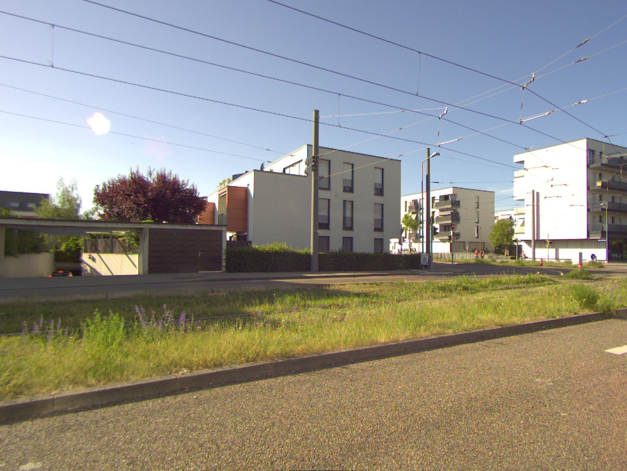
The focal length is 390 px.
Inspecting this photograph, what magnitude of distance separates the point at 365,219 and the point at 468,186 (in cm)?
5302

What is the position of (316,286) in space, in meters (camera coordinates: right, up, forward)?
(0.12, -1.79, 14.17)

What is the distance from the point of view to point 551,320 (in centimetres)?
715

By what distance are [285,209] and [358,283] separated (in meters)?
14.0

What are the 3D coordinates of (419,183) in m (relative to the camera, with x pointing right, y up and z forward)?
(8.54, 4.01, 30.86)

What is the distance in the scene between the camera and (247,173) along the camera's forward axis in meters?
27.8

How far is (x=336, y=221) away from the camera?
1201 inches

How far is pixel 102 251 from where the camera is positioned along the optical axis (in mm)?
27890

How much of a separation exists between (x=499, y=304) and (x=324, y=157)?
76.0ft

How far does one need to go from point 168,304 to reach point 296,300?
10.2 ft

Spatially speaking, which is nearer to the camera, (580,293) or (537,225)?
(580,293)

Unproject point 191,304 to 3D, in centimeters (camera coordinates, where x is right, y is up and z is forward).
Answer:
(-281, -152, 891)

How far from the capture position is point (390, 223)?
3346 centimetres

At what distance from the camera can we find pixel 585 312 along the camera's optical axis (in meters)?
7.78

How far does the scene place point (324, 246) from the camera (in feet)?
98.8

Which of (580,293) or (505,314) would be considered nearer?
(505,314)

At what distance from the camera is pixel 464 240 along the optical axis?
7601 centimetres

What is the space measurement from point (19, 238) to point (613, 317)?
2951 cm

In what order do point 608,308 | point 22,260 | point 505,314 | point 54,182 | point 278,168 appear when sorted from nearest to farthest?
1. point 505,314
2. point 608,308
3. point 22,260
4. point 278,168
5. point 54,182

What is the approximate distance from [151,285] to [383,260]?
1776 cm

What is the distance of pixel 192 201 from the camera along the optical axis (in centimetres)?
2889

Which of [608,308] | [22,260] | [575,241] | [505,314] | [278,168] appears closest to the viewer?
[505,314]

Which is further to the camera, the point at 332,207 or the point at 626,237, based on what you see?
the point at 626,237
